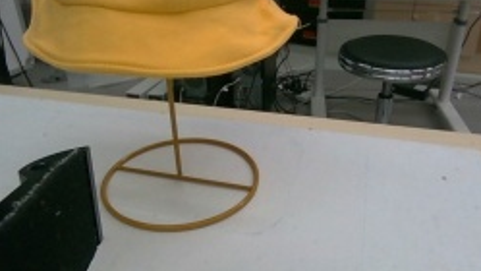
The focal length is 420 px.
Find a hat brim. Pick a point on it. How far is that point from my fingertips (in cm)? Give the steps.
Where the fingertips would meet: at (284, 163), depth ≈ 11.2 cm
Hat brim: at (95, 39), depth ≈ 26.7 cm
Forward = object depth − fingertip depth = 26.7 − 11.2 = 15.5 cm
Right of the fingertips ≈ -10.8 cm
Down from the fingertips ≈ -7.0 cm
Straight-line distance = √(forward² + right² + down²) = √(15.5² + (-10.8)² + (-7.0)²) = 20.1 cm
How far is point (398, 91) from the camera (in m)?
2.184
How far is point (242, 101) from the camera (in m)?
1.897
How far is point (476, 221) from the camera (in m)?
0.368
